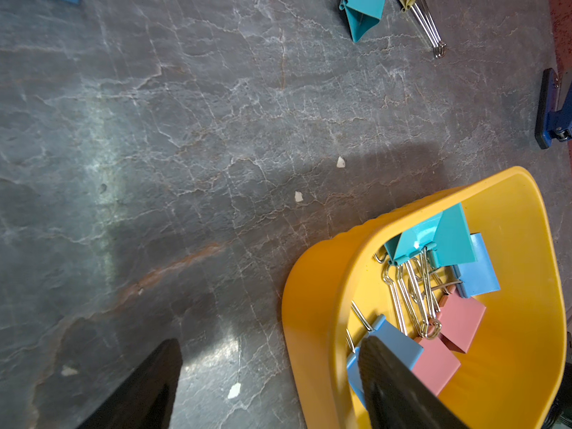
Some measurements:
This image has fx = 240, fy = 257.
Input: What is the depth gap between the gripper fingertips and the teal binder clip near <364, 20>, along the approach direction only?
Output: In the gripper's forward direction, the gap from the tips to the teal binder clip near <364, 20> measures 174mm.
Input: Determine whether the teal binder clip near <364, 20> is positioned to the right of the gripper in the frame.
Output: Yep.
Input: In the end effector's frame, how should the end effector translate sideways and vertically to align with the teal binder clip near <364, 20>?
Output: To center the teal binder clip near <364, 20> on the tool axis, the gripper moves 75mm to the right and 130mm up.
